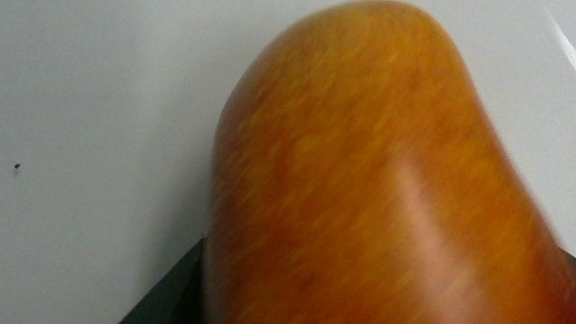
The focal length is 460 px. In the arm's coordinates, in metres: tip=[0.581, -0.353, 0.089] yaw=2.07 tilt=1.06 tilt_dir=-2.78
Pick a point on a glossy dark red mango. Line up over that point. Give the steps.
Glossy dark red mango: at (388, 277)
Where the gripper would land: (365, 255)
Offset right in the image ≈ -0.010 m, after correcting for the viewing angle (in raw pixels, the point is right of the landing spot)
Offset up in the image ≈ -0.015 m
Image right, in the arm's axes = (cos(yaw), sin(yaw)) = (cos(2.07), sin(2.07)) = (-0.479, 0.878)
Image up, in the arm's axes = (-sin(yaw), cos(yaw)) = (-0.878, -0.479)
Move = offset right · image right + offset up · image up = -0.010 · (-0.479, 0.878) + (-0.015) · (-0.878, -0.479) = (0.018, -0.002) m
Target = tip + move = (0.581, -0.353) + (0.018, -0.002) = (0.599, -0.355) m
Distance to move = √(0.018² + (-0.002)²) = 0.018 m
Lined up to begin with (within 0.02 m)? 0.018 < 0.02, so yes
